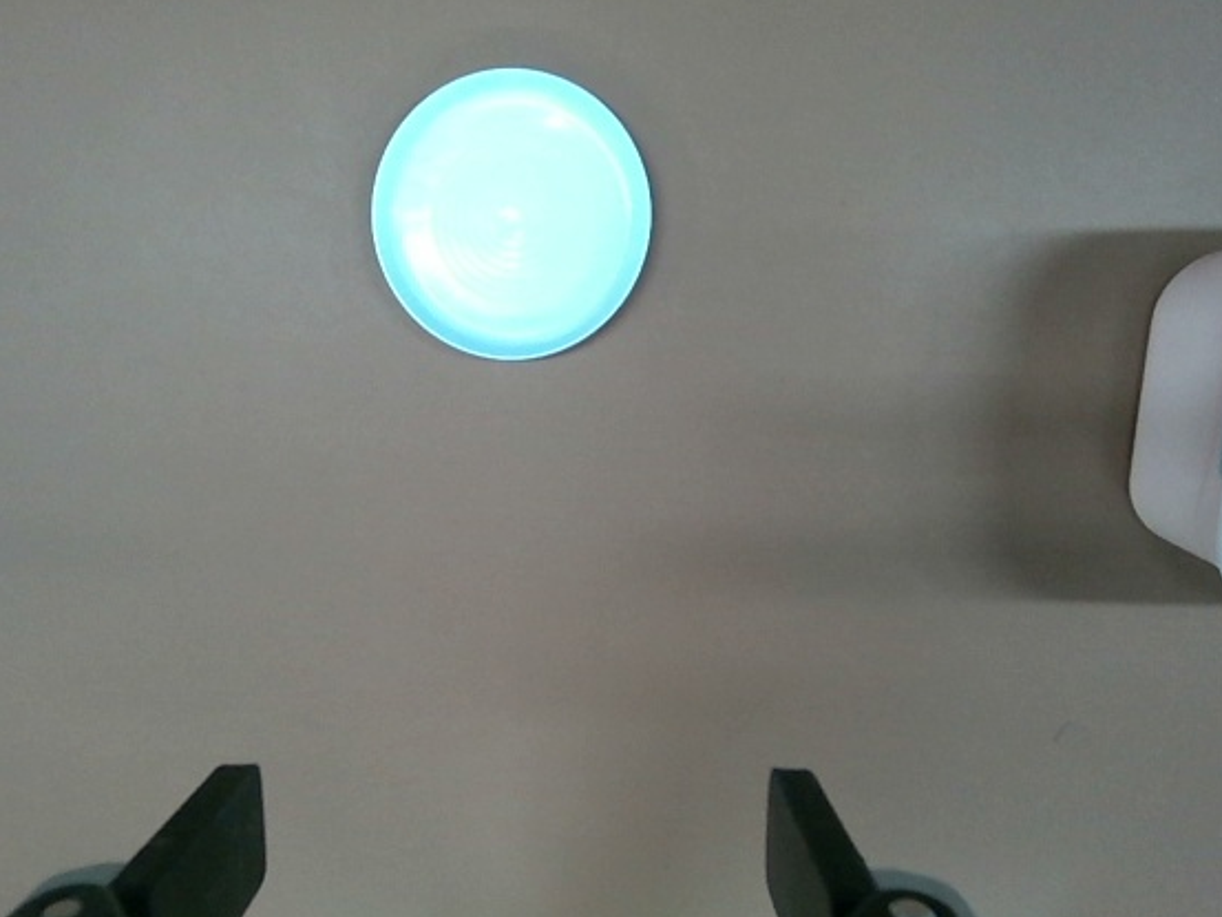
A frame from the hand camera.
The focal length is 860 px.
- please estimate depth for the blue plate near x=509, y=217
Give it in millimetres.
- Depth: 573 mm.
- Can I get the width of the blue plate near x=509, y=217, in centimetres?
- Probably around 18.5 cm.
